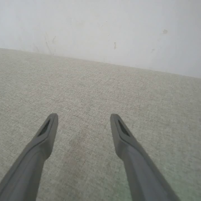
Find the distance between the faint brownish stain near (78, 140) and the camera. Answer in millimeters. ~112 mm
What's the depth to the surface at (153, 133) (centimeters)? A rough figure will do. ~12 cm
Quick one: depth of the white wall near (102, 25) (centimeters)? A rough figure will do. ~41 cm
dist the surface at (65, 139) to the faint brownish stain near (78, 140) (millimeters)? ~12 mm
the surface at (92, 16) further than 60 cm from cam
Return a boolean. false
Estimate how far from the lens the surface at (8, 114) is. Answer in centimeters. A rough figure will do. ~14 cm
